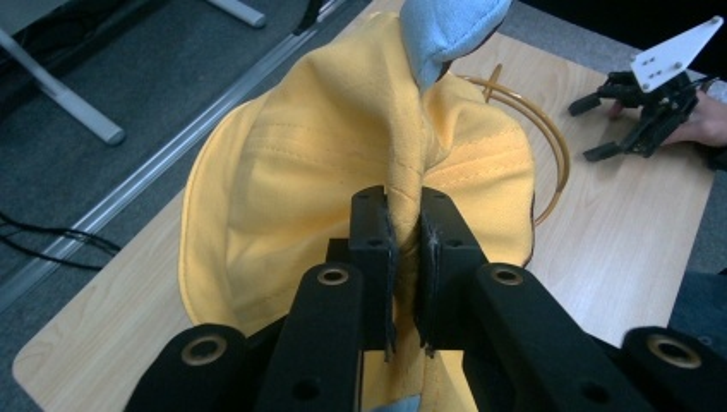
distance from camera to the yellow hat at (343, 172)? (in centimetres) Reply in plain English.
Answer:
About 14.3 cm from the camera.
